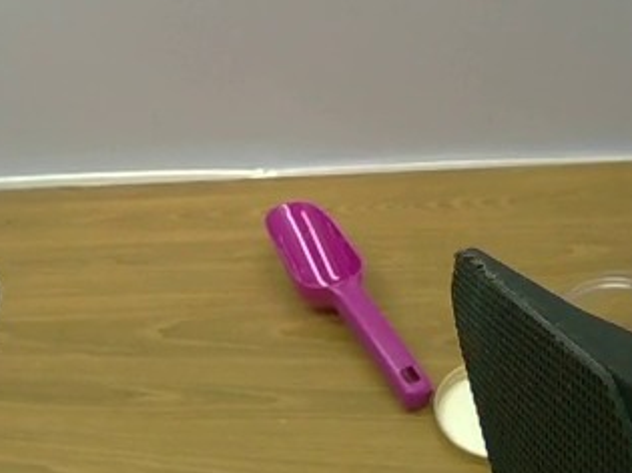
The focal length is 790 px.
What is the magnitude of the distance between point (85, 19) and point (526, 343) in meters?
0.78

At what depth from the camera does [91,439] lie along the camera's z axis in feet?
1.96

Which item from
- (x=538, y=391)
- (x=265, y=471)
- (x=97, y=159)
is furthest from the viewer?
(x=97, y=159)

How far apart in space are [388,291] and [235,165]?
29.0 centimetres

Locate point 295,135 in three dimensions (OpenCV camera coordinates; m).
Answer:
(-0.022, -0.110, 0.851)

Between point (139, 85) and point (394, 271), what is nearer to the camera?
point (394, 271)

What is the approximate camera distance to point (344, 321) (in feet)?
2.16

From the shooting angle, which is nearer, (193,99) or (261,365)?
(261,365)

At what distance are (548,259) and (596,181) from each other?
12.3 cm

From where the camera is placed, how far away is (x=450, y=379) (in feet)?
1.94

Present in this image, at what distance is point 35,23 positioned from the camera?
0.82 m

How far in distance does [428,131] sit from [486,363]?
27.73 inches

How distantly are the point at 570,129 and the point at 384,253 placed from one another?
0.772 ft

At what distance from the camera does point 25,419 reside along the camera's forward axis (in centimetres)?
62.4

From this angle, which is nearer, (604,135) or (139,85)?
(604,135)

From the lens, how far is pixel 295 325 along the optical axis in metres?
0.66

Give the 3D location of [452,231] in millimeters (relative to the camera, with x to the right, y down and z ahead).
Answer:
(123, -6, 731)

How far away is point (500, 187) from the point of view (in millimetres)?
774

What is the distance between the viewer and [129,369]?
0.65m

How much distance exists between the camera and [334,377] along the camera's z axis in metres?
0.61

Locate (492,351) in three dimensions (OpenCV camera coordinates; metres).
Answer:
(0.028, 0.018, 0.130)

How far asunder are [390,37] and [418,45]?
0.092 feet

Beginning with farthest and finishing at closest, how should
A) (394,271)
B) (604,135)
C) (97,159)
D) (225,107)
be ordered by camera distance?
(97,159) > (225,107) > (604,135) > (394,271)
